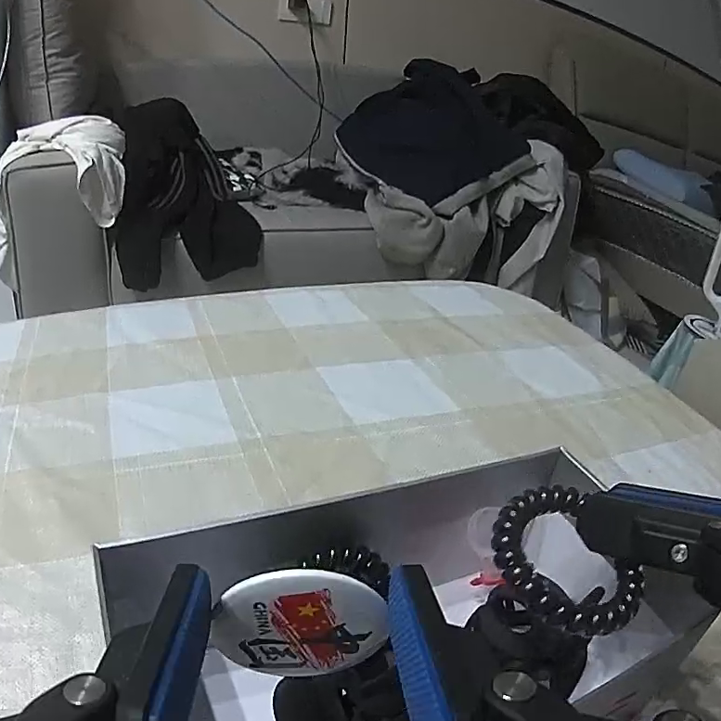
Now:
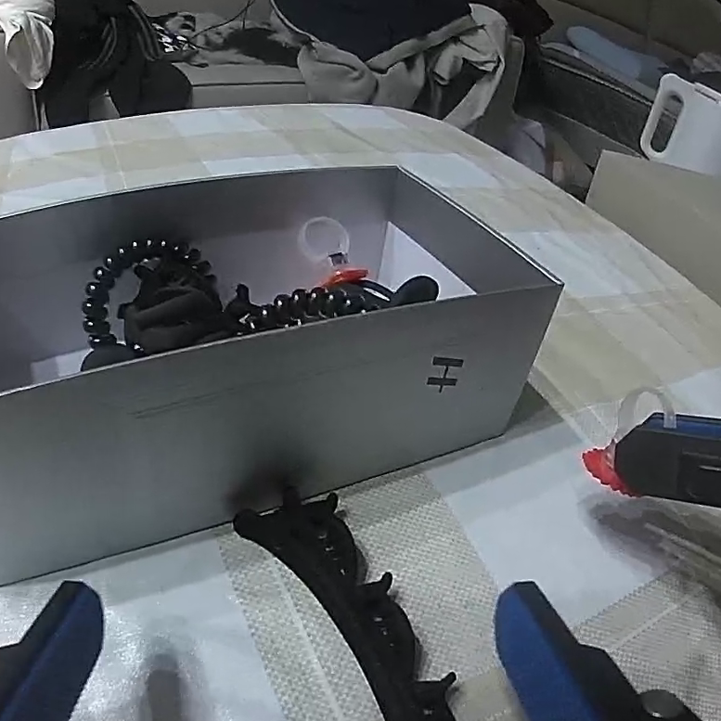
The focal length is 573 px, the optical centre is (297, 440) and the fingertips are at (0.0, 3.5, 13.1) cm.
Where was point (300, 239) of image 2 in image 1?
[467, 532]
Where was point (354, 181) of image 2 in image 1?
[519, 470]
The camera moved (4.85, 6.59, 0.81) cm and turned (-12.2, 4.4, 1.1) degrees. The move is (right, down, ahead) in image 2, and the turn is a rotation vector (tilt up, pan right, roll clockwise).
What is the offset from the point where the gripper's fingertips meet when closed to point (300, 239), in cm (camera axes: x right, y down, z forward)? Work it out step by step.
In image 1: (467, 532)
Lens distortion: too large to triangulate
Estimated depth ≈ 21.3 cm
Right of the camera ≈ 0.1 cm
Down from the camera ≈ -7.8 cm
From the fingertips = (right, down, depth) - fingertips = (0.1, -7.8, 21.3) - (0.0, 3.5, 13.1) = (0.1, -11.3, 8.2) cm
Between the fingers? no
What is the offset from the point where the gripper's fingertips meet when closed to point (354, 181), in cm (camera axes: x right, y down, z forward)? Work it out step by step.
In image 1: (519, 470)
Lens distortion: too large to triangulate
Estimated depth ≈ 20.7 cm
Right of the camera ≈ 2.2 cm
Down from the camera ≈ -10.1 cm
From the fingertips = (right, down, depth) - fingertips = (2.2, -10.1, 20.7) - (0.0, 3.5, 13.1) = (2.2, -13.6, 7.6) cm
Between the fingers? no
